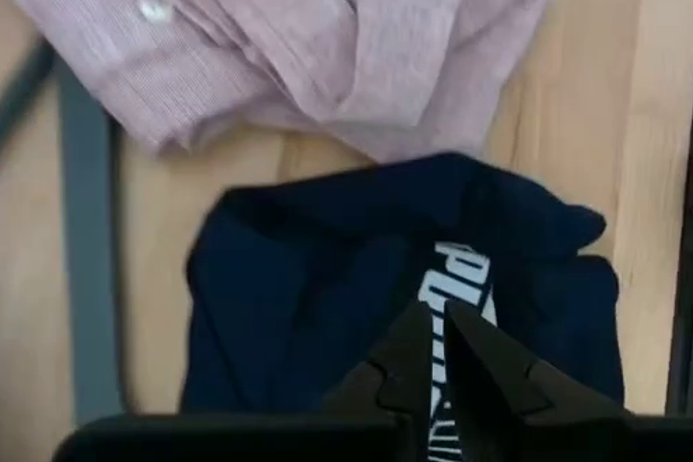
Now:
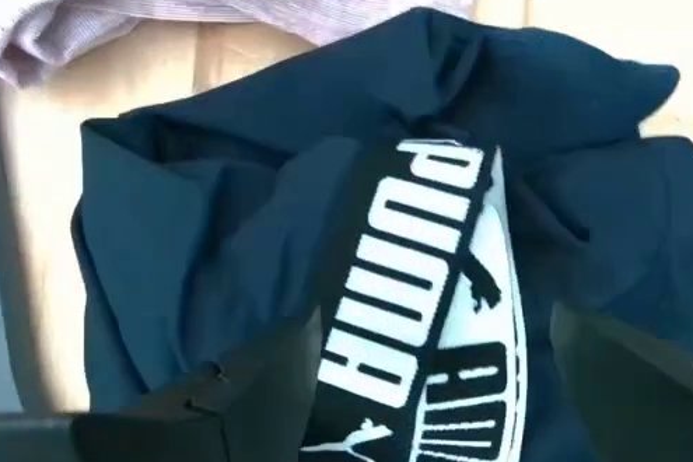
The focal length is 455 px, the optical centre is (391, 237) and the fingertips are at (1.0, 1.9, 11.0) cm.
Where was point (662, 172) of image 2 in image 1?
[589, 282]
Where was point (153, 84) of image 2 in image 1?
[245, 167]
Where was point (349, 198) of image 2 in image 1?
[405, 281]
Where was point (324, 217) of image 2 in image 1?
[388, 292]
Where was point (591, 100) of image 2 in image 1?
[553, 231]
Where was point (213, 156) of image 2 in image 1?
[298, 232]
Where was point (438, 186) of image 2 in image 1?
[463, 281]
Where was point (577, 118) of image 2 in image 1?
[544, 242]
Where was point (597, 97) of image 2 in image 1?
[556, 230]
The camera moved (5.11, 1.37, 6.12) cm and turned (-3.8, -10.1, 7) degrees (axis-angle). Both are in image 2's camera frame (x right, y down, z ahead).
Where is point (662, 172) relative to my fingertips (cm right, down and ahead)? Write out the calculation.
In image 1: (589, 282)
Lens distortion: small
Without the rotation = (589, 282) rotated by (3.8, 10.1, -7) degrees = (695, 223)
Parallax in y = 223 - 172 = 51 px
Pixels from centre = 223 - 237 = -14 px
Depth = (focal length * move down - pixels from centre * move ahead) / parallax = (455 * 1.37 - (-14) * 6.12) / 51 = (623.35 - (-85.68)) / 51 = 709.03 / 51 = 13.9 cm
Right of the camera = (x - centre x) * depth / focal length = (662 - 391) * 13.9 / 455 = 8.3 cm
Down from the camera = (y - centre y) * depth / focal length = (172 - 237) * 13.9 / 455 = -2.0 cm
From the fingertips = (right, down, depth) - fingertips = (8.3, -2.0, 13.9) - (1.0, 1.9, 11.0) = (7.3, -3.9, 2.9) cm
Would closing now pinch that exact spot? no
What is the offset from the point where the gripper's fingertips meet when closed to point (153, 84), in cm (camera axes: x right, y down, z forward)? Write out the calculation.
In image 1: (245, 167)
Lens distortion: small
Without the rotation = (245, 167) rotated by (3.8, 10.1, -7) degrees = (319, 152)
Parallax in x = 319 - 153 = 166 px
Pixels from centre = 319 - 391 = -72 px
Depth = (focal length * move right - pixels from centre * move ahead) / parallax = (455 * 5.11 - (-72) * 6.12) / 166 = (2325.05 - (-440.64)) / 166 = 2765.69 / 166 = 16.7 cm
Right of the camera = (x - centre x) * depth / focal length = (153 - 391) * 16.7 / 455 = -8.7 cm
Down from the camera = (y - centre y) * depth / focal length = (84 - 237) * 16.7 / 455 = -5.6 cm
From the fingertips = (right, down, depth) - fingertips = (-8.7, -5.6, 16.7) - (1.0, 1.9, 11.0) = (-9.7, -7.5, 5.7) cm
Would closing now pinch that exact spot? no
